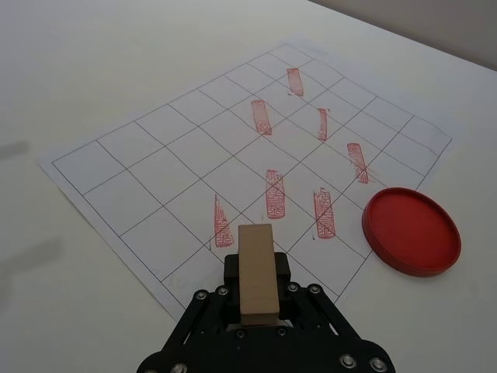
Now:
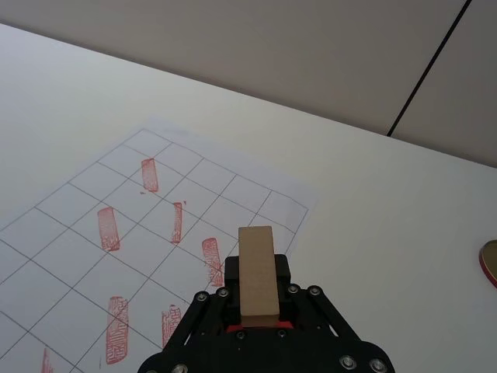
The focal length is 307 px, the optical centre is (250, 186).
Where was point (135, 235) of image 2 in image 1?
[285, 126]
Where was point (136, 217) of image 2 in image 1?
[284, 112]
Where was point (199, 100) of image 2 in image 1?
[337, 28]
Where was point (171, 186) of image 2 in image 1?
[315, 94]
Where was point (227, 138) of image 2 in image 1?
[366, 64]
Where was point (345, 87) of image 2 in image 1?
out of view
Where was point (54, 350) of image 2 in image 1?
[223, 197]
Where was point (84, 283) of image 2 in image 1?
[243, 154]
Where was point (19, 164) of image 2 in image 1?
[182, 54]
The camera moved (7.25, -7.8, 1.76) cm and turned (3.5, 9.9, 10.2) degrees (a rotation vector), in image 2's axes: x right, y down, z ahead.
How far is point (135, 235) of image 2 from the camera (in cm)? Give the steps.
Match in image 1: (285, 126)
Lens distortion: small
Corrected for the turn = (285, 126) rotated by (-3.5, -9.9, -10.2) degrees = (223, 145)
Disparity in y = 145 − 235 = -90 px
Pixels from centre = 145 − 186 = -41 px
Depth = (focal length × move down − pixels from centre × move ahead) ÷ disparity = (307 × (-7.8) − (-41) × 1.76) ÷ (-90) = (-2394.6 − (-72.16)) ÷ (-90) = -2322.44 ÷ (-90) = 25.8 cm
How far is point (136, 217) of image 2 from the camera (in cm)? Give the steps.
Match in image 1: (284, 112)
Lens distortion: small
Corrected for the turn = (284, 112) rotated by (-3.5, -9.9, -10.2) degrees = (219, 131)
Disparity in y = 131 − 217 = -86 px
Pixels from centre = 131 − 186 = -55 px
Depth = (focal length × move down − pixels from centre × move ahead) ÷ disparity = (307 × (-7.8) − (-55) × 1.76) ÷ (-86) = (-2394.6 − (-96.8)) ÷ (-86) = -2297.8 ÷ (-86) = 26.7 cm
